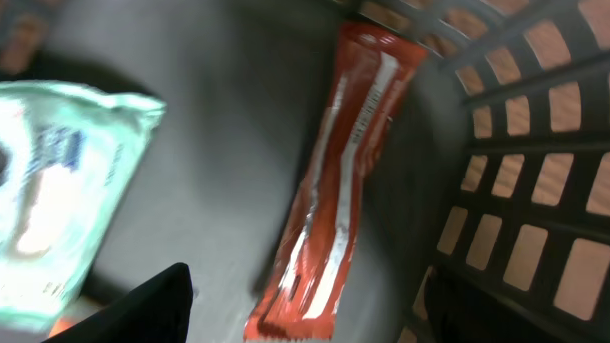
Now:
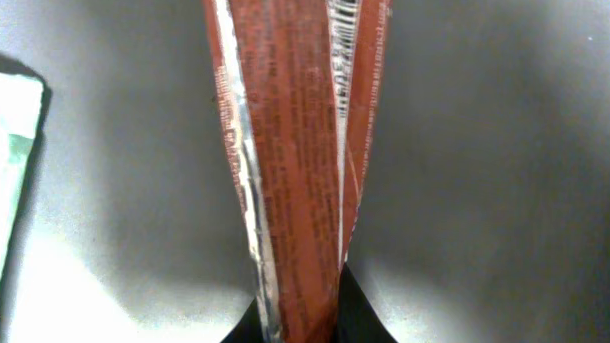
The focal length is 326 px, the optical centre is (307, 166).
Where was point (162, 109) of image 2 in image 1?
[212, 126]
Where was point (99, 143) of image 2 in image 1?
[179, 137]
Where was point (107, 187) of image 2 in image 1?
[178, 159]
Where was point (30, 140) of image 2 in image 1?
[151, 130]
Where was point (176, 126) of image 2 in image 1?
[217, 135]
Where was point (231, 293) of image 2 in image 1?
[228, 224]
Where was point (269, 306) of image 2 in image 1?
on the gripper
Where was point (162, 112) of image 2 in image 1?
[212, 127]
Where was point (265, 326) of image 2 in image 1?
on the gripper
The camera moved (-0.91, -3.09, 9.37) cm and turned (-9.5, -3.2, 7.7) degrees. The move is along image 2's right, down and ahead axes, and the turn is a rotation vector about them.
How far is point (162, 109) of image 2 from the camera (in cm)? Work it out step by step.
Match in image 1: (212, 126)
Lens distortion: small
Corrected for the turn = (212, 126) rotated by (9.5, 3.2, -7.7) degrees = (221, 83)
Disparity in x = 221 - 162 = 59 px
Pixels from centre = 221 - 307 = -86 px
Depth = (focal length * move right - pixels from centre * move ahead) / disparity = (326 * (-0.91) - (-86) * 9.37) / 59 = (-296.66 - (-805.82)) / 59 = 509.16 / 59 = 8.6 cm
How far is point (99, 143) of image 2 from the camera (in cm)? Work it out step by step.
Match in image 1: (179, 137)
Lens distortion: small
Corrected for the turn = (179, 137) rotated by (9.5, 3.2, -7.7) degrees = (190, 99)
Disparity in x = 190 - 99 = 91 px
Pixels from centre = 190 - 307 = -117 px
Depth = (focal length * move right - pixels from centre * move ahead) / disparity = (326 * (-0.91) - (-117) * 9.37) / 91 = (-296.66 - (-1096.29)) / 91 = 799.63 / 91 = 8.8 cm
